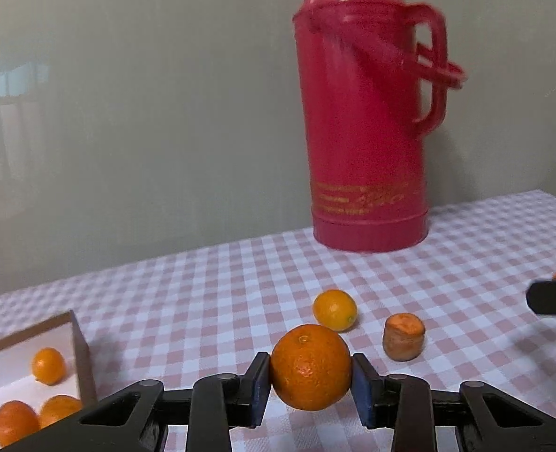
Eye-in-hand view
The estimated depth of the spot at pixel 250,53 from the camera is 45.6 centimeters.
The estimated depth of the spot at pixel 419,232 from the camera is 40.6 centimeters.
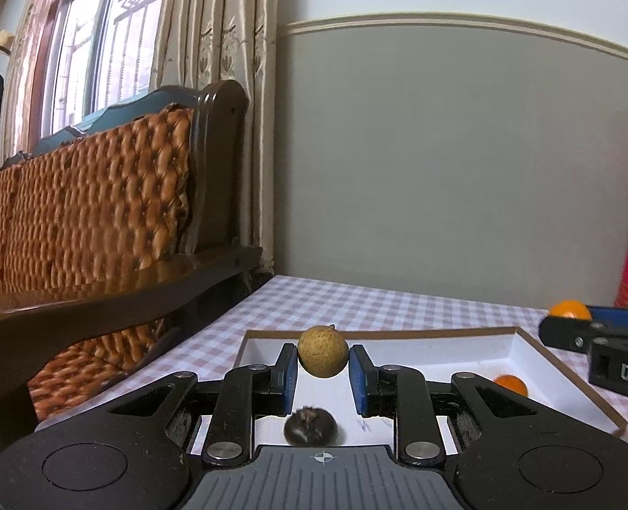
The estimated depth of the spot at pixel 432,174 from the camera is 59.6 centimeters.
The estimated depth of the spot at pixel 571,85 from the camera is 44.7 centimeters.
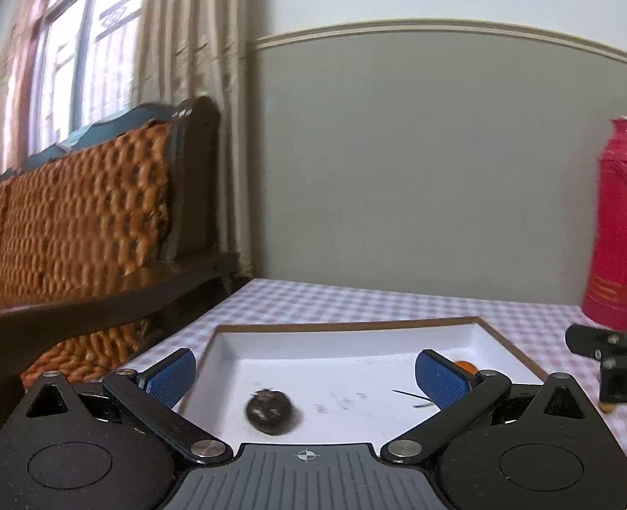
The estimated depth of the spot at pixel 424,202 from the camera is 62.7 centimeters.
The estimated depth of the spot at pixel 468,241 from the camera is 61.0 centimeters.
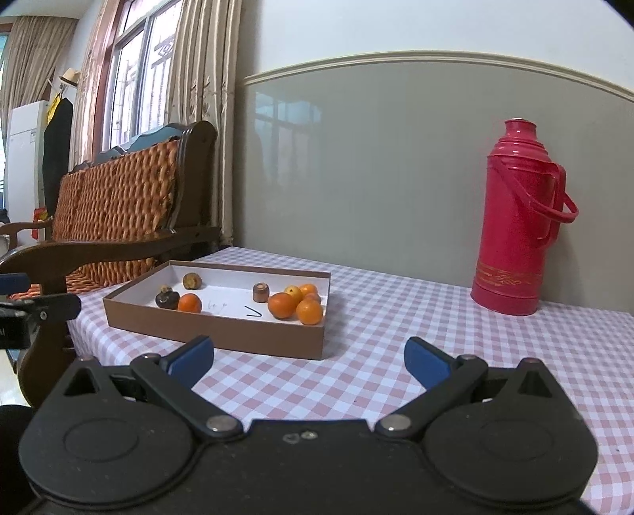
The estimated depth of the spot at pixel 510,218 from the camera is 43.8 centimeters.
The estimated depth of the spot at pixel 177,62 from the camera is 81.7 centimeters.
